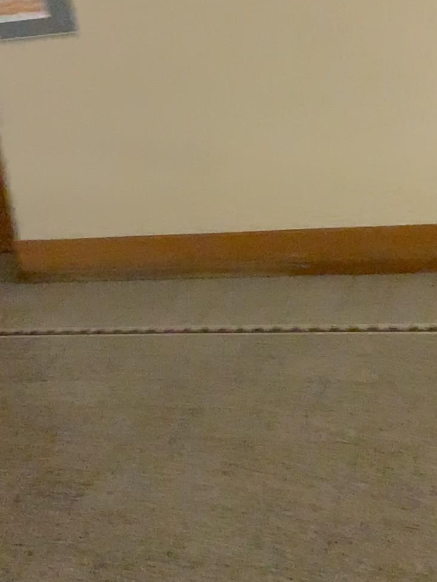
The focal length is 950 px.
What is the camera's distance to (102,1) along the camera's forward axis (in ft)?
14.3

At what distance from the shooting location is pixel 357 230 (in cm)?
437

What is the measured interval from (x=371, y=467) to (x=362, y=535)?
12.5 inches

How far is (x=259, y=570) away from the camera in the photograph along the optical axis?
2531mm

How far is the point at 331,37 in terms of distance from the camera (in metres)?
4.06

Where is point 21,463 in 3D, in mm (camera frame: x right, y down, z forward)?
(-640, 556, 3246)

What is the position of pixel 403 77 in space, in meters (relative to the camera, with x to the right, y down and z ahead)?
(0.80, -0.92, 4.02)

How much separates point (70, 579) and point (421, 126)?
242 centimetres

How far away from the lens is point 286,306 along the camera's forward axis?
13.7 feet

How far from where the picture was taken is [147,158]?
181 inches

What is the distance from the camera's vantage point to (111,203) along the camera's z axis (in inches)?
187

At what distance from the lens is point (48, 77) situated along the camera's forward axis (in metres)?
4.61

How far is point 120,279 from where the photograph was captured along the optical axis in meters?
4.77

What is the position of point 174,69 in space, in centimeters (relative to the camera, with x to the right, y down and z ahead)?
(-21, -103, 437)
